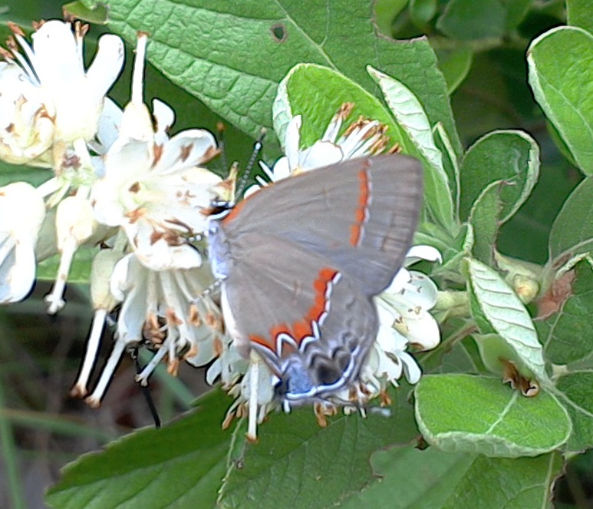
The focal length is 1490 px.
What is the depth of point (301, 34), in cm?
11.8
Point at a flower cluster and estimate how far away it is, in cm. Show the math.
Position in the image: (391, 304)
Edges: (322, 424), (364, 120)
Apparent size = √((364 - 322)² + (424 - 120)²) = 307 px
Physical size ≈ 2.2 cm
Distance = focal length × physical size / apparent size = 1490 × 2.2 / 307 = 10.7 cm
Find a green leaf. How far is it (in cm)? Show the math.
Position in the image: (422, 143)
Edges: (371, 67), (452, 228)
Apparent size = √((452 - 371)² + (228 - 67)²) = 180 px
Physical size ≈ 1.3 cm
Distance = focal length × physical size / apparent size = 1490 × 1.3 / 180 = 10.8 cm
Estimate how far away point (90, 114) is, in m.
0.100
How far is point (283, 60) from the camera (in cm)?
11.8
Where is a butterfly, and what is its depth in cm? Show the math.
Position in the image: (314, 267)
Edges: (275, 391), (374, 156)
Apparent size = √((374 - 275)² + (391 - 156)²) = 255 px
Physical size ≈ 1.7 cm
Distance = focal length × physical size / apparent size = 1490 × 1.7 / 255 = 9.9 cm
